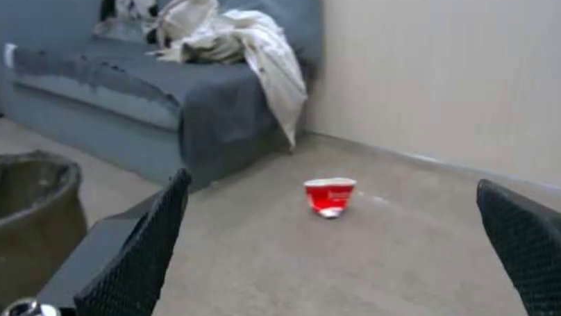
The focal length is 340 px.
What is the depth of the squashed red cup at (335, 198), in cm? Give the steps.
Actual span ≈ 12.8 cm
Opposite edges: (308, 200), (350, 197)
Span in the image = sqrt((350 - 308)^2 + (200 - 197)^2) = 42 px
Distance = focal length * actual span / span in the image = 340 * 12.8 / 42 = 103.6 cm
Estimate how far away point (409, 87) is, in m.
1.42
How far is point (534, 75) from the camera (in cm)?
119.9
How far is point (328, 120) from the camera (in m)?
1.65
